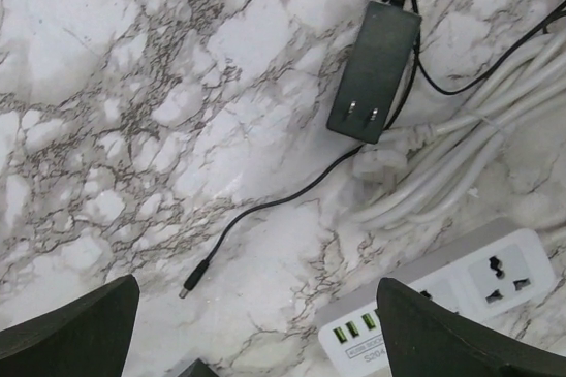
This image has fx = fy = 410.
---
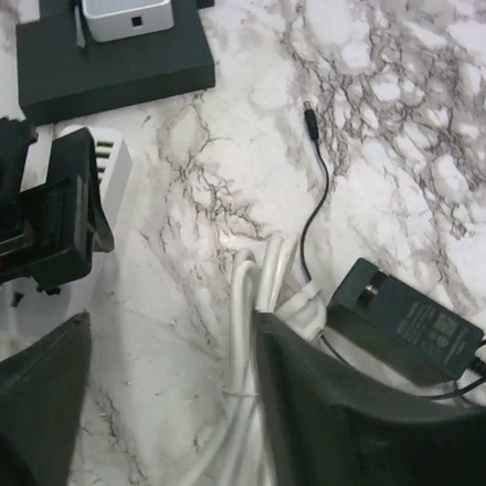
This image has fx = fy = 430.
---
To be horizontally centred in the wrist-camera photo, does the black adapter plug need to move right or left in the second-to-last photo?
Left
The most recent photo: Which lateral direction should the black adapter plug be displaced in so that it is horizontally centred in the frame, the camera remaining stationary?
Left
